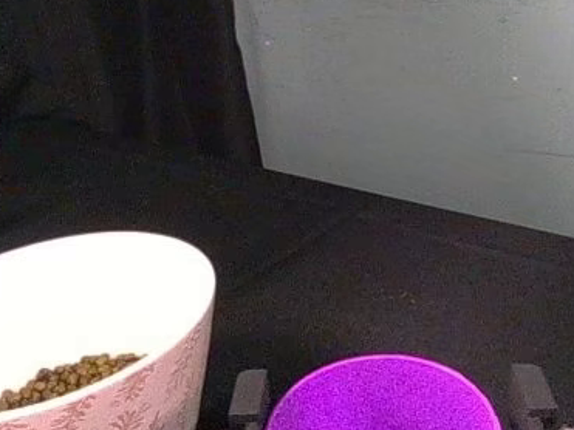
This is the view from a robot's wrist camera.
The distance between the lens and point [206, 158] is 65.1 cm.
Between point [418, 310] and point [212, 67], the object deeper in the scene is point [212, 67].
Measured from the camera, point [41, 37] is 88.3 cm away.
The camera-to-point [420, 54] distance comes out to 77.7 cm.
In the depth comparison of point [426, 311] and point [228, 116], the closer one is point [426, 311].
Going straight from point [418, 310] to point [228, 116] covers 69.7 cm.
